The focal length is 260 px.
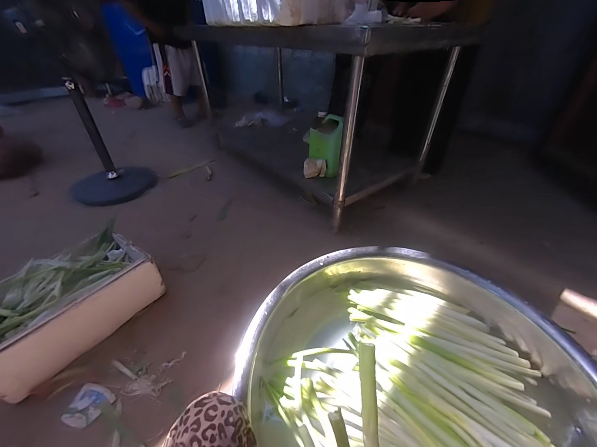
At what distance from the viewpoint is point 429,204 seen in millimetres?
1357

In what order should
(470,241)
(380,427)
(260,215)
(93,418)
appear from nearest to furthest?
(380,427)
(93,418)
(470,241)
(260,215)

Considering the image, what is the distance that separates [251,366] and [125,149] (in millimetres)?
2384

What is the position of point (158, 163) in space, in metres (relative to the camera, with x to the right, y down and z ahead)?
(-1.196, -0.514, 2.214)

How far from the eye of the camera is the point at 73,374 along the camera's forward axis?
0.750 m

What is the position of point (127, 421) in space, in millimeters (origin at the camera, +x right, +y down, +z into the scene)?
(-435, 502, 660)

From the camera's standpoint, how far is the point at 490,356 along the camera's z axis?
673 mm

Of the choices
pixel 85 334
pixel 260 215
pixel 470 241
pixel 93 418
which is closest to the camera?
pixel 93 418

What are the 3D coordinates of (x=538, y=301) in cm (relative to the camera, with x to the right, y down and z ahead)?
(98.2, 32.0, 106.5)

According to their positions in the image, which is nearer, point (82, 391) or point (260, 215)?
point (82, 391)

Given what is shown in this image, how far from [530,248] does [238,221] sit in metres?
1.363

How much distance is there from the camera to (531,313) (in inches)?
26.10

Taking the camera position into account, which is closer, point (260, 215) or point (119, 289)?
point (119, 289)

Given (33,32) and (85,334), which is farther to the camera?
(33,32)

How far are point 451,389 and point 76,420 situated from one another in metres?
0.932

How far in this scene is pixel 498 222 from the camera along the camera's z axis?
1171 millimetres

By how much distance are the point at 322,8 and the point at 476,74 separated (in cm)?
137.5

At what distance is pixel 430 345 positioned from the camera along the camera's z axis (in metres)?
0.703

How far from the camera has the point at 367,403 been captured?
32.0 centimetres

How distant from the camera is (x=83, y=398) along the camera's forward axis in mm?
700

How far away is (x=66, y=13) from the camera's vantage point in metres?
1.253

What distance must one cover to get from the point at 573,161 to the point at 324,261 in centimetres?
184.8

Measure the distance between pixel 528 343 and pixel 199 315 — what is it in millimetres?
979
